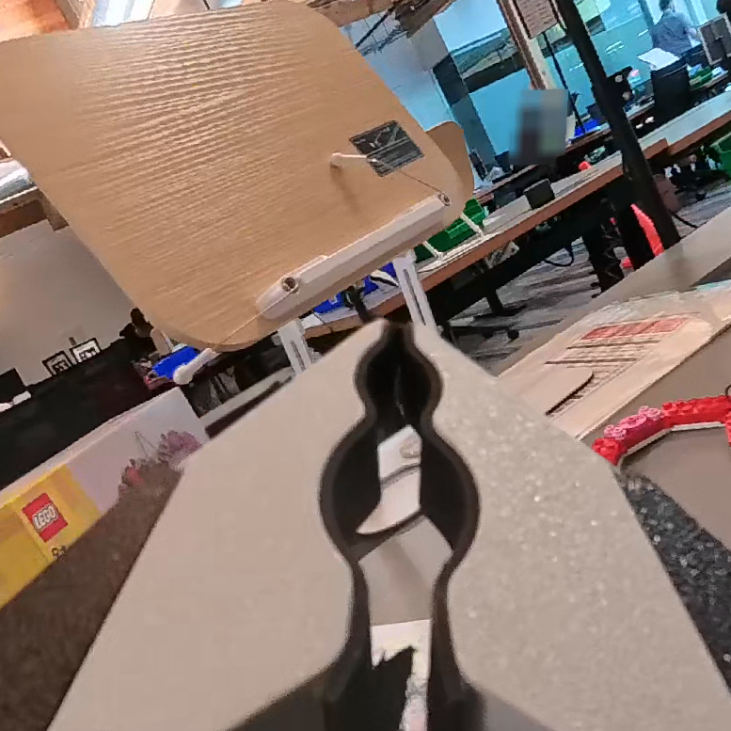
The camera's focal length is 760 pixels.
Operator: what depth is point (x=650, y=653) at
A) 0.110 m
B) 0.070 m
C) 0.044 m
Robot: B
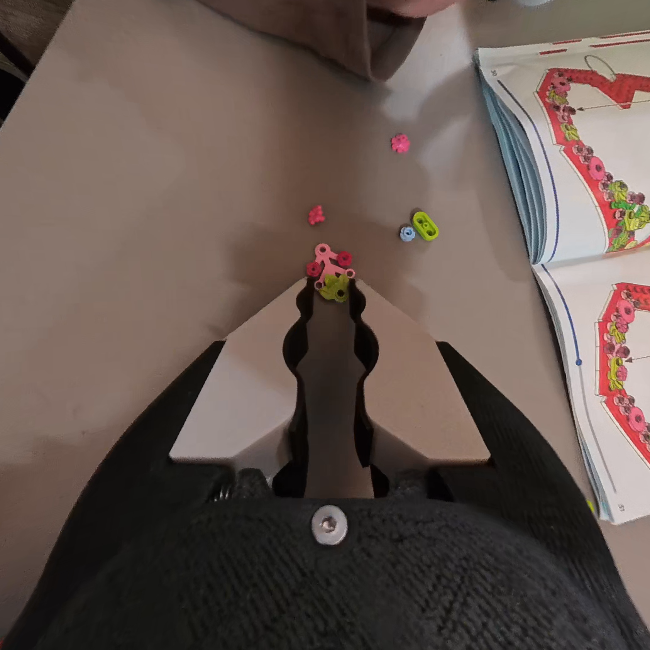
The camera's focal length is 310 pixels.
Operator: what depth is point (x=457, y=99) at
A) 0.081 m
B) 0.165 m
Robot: B
